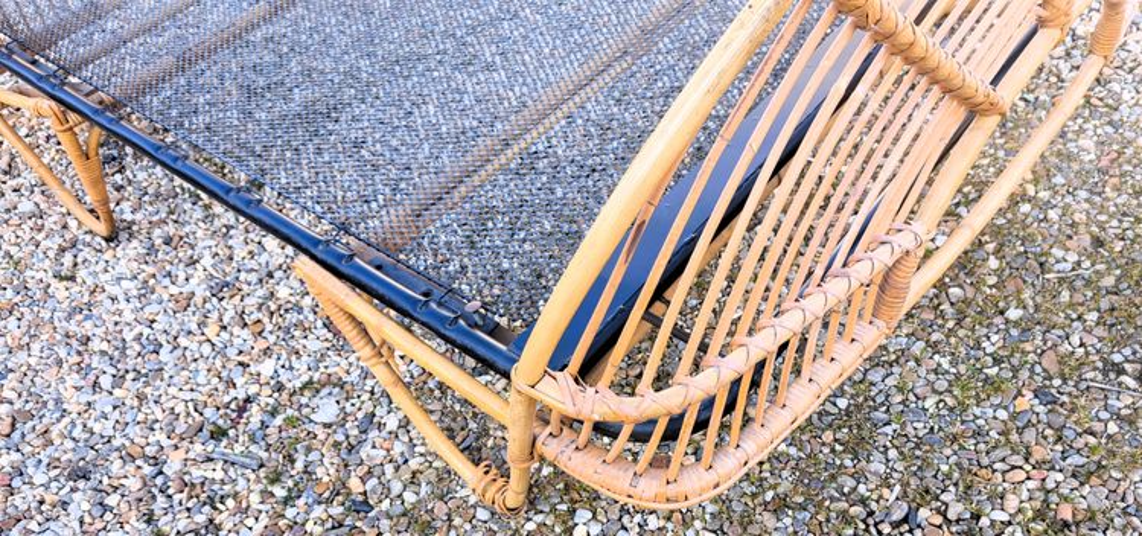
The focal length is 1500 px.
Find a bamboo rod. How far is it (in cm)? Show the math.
Pixel: (404, 340)
Endpoints: (296, 262), (509, 419)
Size in the image = sqrt((509 - 296)^2 + (419 - 262)^2) = 265 px
Actual size: about 28.1 cm
Depth = focal length * actual size / size in the image = 1500 * 28.1 / 265 = 159.1 cm
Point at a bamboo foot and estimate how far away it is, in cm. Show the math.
Pixel: (385, 370)
Endpoints: (303, 258), (519, 507)
Size in the image = sqrt((519 - 303)^2 + (507 - 258)^2) = 330 px
Actual size: about 37.1 cm
Depth = focal length * actual size / size in the image = 1500 * 37.1 / 330 = 168.6 cm
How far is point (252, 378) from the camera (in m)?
2.084
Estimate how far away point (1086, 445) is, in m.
1.839
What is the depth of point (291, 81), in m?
1.856
